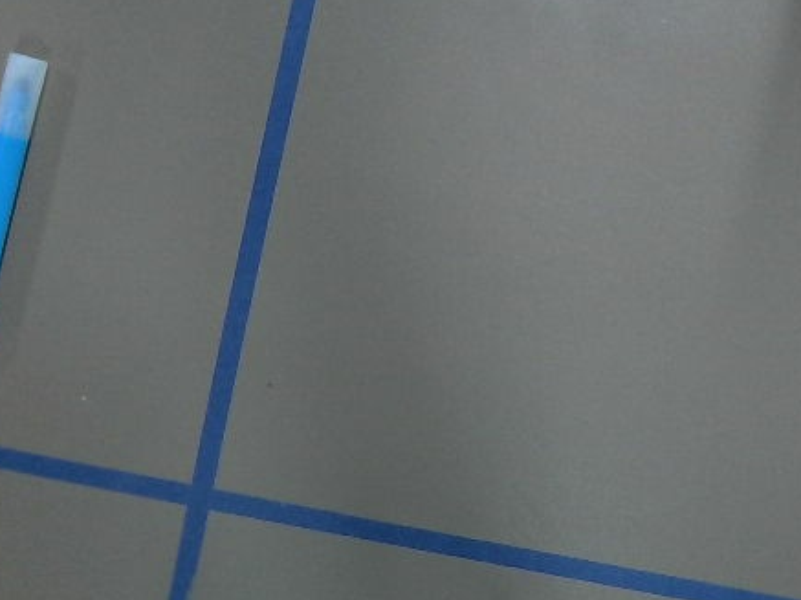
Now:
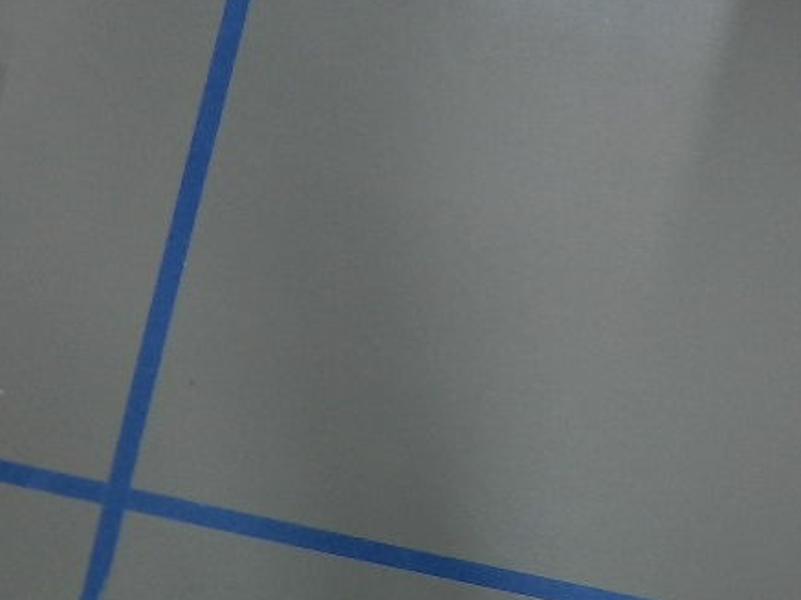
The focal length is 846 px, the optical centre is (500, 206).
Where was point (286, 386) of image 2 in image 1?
[360, 385]
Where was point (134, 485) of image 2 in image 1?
[218, 486]
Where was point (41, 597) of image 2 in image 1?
[127, 595]
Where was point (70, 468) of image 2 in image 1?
[152, 470]
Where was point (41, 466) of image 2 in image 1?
[124, 469]
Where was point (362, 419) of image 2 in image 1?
[434, 415]
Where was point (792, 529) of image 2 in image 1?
out of view
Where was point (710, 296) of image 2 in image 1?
[770, 287]
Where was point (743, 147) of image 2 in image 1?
[800, 141]
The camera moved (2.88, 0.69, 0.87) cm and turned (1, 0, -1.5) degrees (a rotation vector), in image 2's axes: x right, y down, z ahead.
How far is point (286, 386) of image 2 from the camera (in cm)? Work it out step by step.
In image 1: (360, 385)
Lens distortion: small
Without the rotation = (360, 385) rotated by (-1, 0, 1.5) degrees = (355, 397)
Parallax in x = 355 - 286 = 69 px
Pixels from centre = 355 - 500 = -145 px
Depth = (focal length * move right - pixels from centre * move ahead) / parallax = (846 * 2.88 - (-145) * 0.87) / 69 = (2436.48 - (-126.15)) / 69 = 2562.63 / 69 = 37.1 cm
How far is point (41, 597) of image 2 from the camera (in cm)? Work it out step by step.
In image 1: (127, 595)
Lens distortion: small
Without the rotation = (127, 595) rotated by (-1, 0, 1.5) degrees = (114, 603)
Parallax in x = 114 - 41 = 73 px
Pixels from centre = 114 - 500 = -386 px
Depth = (focal length * move right - pixels from centre * move ahead) / parallax = (846 * 2.88 - (-386) * 0.87) / 73 = (2436.48 - (-335.82)) / 73 = 2772.3 / 73 = 38.0 cm
